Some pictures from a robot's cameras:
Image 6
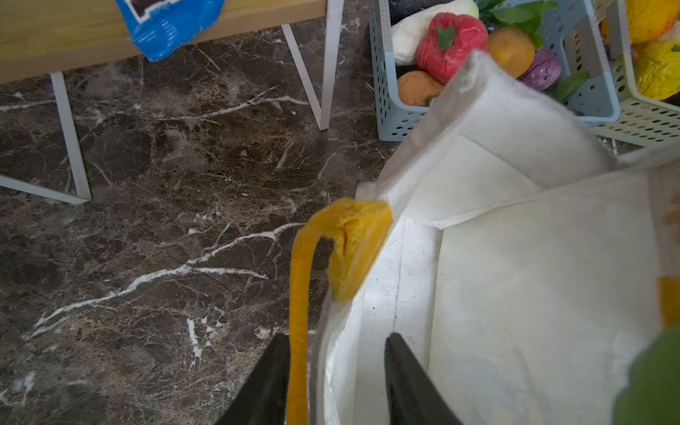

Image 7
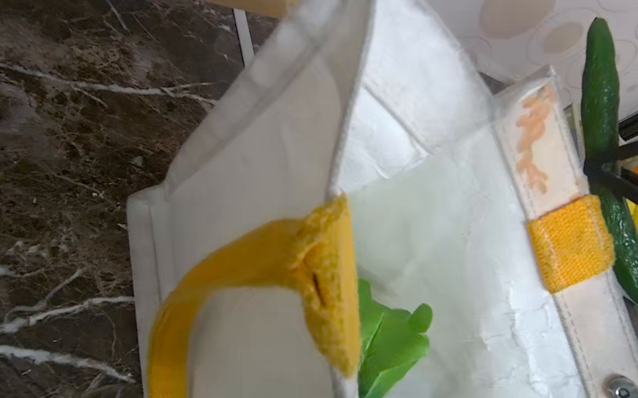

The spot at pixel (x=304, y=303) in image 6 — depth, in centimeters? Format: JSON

{"value_cm": 9.8}

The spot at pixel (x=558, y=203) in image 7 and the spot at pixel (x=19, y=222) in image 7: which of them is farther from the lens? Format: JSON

{"value": "spot at pixel (x=19, y=222) in image 7"}

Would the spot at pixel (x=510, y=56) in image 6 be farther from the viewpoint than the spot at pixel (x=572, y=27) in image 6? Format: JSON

{"value": false}

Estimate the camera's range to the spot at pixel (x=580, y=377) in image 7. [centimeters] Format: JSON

{"value_cm": 20.6}

